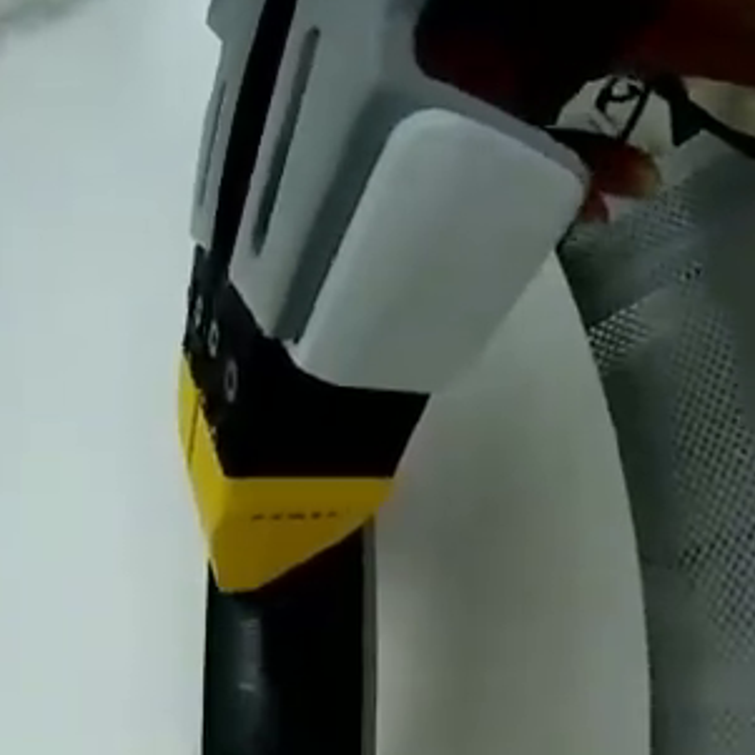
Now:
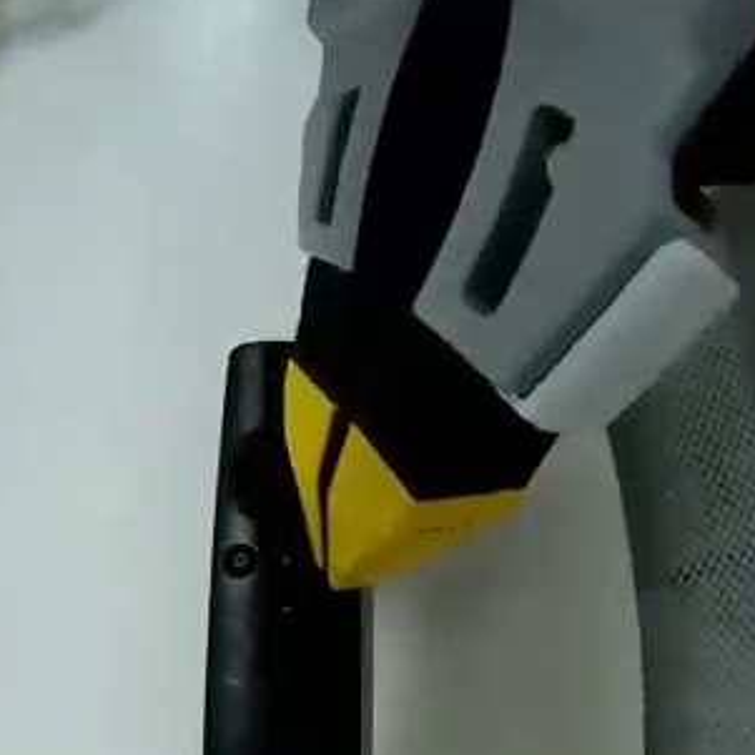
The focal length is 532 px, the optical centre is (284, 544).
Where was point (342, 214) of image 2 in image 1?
moved
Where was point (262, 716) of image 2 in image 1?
[253, 720]
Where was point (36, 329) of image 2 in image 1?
[20, 328]
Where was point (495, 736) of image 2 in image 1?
[495, 732]
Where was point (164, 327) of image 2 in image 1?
[149, 320]
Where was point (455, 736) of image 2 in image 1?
[454, 733]
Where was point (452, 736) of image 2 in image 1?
[451, 733]
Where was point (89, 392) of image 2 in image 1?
[74, 390]
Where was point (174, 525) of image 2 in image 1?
[163, 524]
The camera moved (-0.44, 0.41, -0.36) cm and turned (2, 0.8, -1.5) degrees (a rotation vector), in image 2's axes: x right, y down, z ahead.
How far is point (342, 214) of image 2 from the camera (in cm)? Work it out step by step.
Same point in image 1: it moved, so can't triangulate
Depth ~ 7.8 cm
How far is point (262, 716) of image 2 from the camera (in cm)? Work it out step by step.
Same point in image 1: (253, 720)
Lens distortion: small
Without the rotation = (253, 720) rotated by (-2, -0.8, 1.5) degrees = (240, 740)
Disparity in y = 740 - 716 = 24 px
Pixels from centre = 740 - 544 = 196 px
Depth = (focal length * move down - pixels from centre * move ahead) / disparity = (532 * 0.41 - 196 * (-0.36)) / 24 = (218.12 - (-70.56)) / 24 = 288.68 / 24 = 12.0 cm
